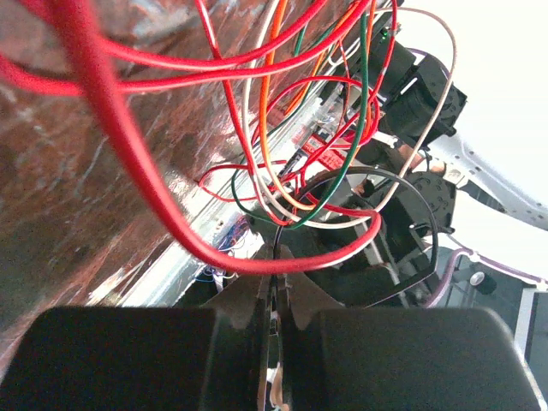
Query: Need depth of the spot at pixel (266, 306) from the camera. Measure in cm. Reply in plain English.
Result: The spot at pixel (266, 306) lies at roughly 8.1 centimetres from the camera.
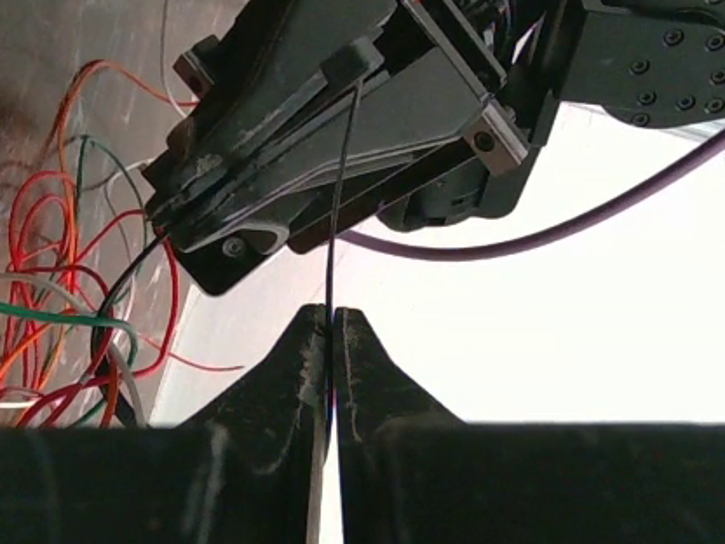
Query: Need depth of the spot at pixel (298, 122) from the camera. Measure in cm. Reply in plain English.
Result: The spot at pixel (298, 122) lies at roughly 12.6 centimetres from the camera.
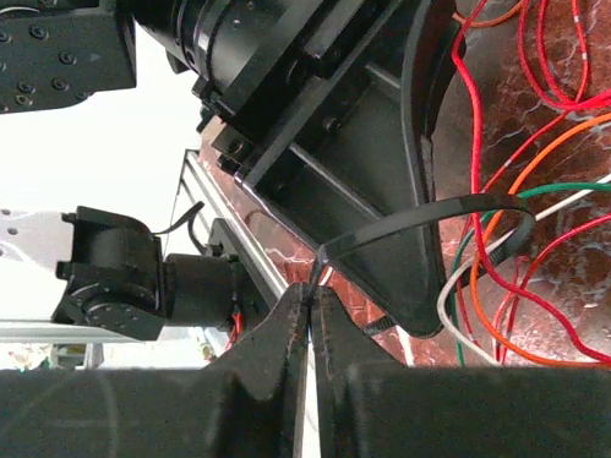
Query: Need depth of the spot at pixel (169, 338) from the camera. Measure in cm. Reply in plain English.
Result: The spot at pixel (169, 338) lies at roughly 61.7 centimetres from the camera.
